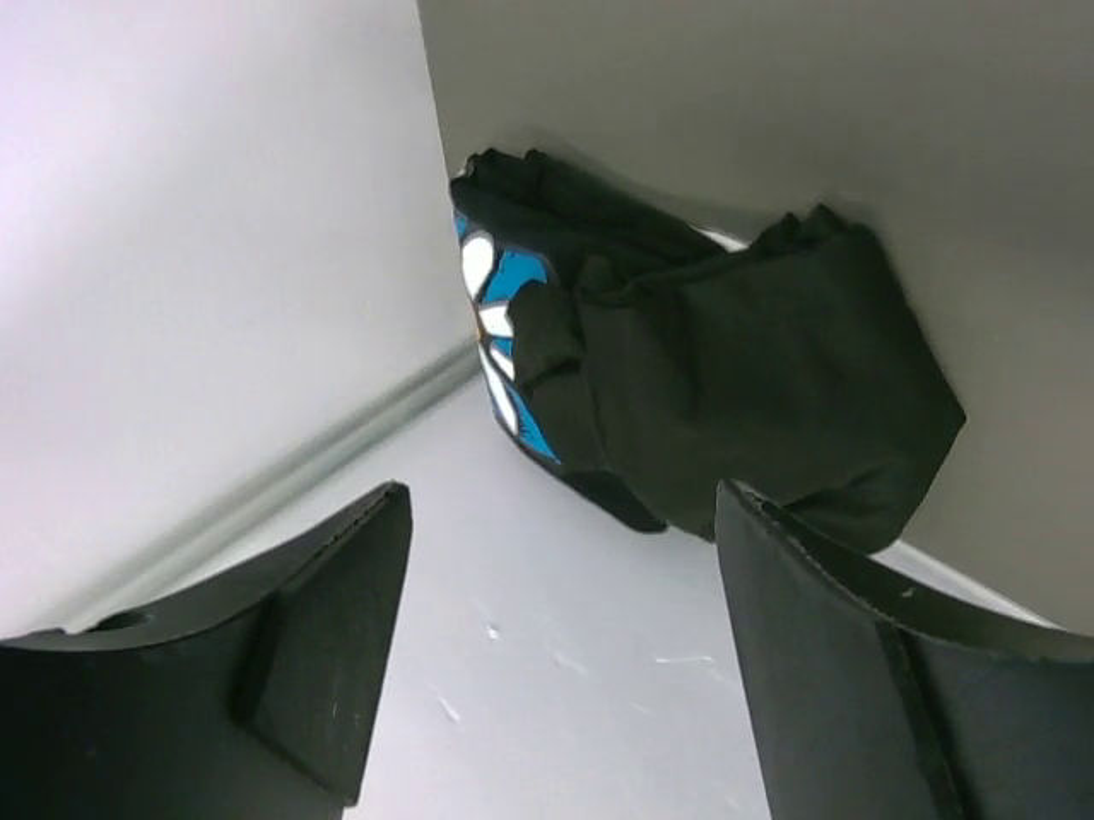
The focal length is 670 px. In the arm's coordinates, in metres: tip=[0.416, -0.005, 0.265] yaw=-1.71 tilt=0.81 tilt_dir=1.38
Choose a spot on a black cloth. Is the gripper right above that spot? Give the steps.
Black cloth: at (686, 366)
Where the gripper would land: (1013, 143)
Gap right in the picture ~ -0.063 m
Gap up in the picture ~ -0.096 m
Picture right, in the arm's axes = (cos(yaw), sin(yaw)) = (cos(-1.71), sin(-1.71)) = (-0.139, -0.990)
Picture up, in the arm's axes = (-sin(yaw), cos(yaw)) = (0.990, -0.139)
Move = gap right * picture right + gap up * picture up = -0.063 * (-0.139, -0.990) + (-0.096) * (0.990, -0.139) = (-0.086, 0.076) m
Target = tip + move = (0.416, -0.005) + (-0.086, 0.076) = (0.330, 0.071) m
Length of the move = sqrt((-0.086)**2 + 0.076**2) = 0.115 m
Lined up (within 0.02 m)? 0.115 >= 0.02, so no
